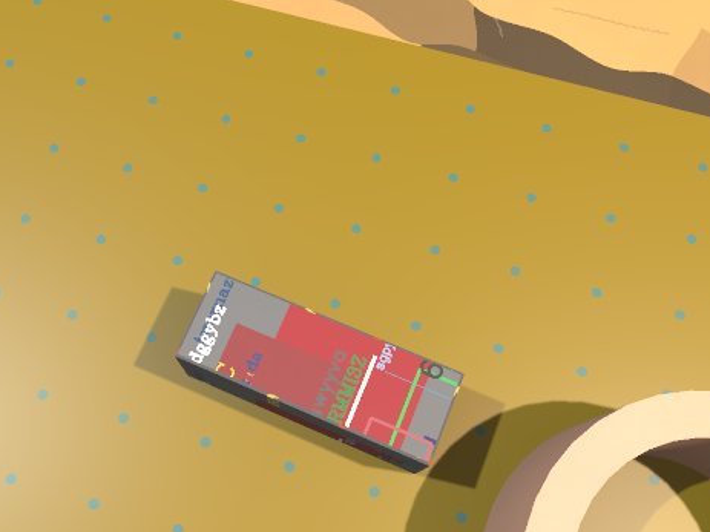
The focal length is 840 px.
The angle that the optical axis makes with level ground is 72°.
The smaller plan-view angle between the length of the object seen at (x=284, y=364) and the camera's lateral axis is 22°.
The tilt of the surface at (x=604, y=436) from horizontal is 0°.
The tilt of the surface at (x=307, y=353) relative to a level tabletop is 0°.
